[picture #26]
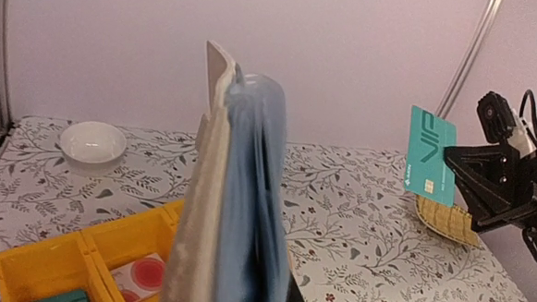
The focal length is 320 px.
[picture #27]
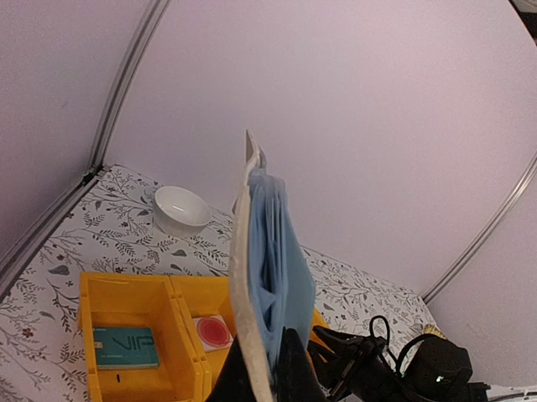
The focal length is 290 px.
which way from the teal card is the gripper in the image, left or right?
right
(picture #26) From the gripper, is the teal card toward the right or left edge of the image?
right
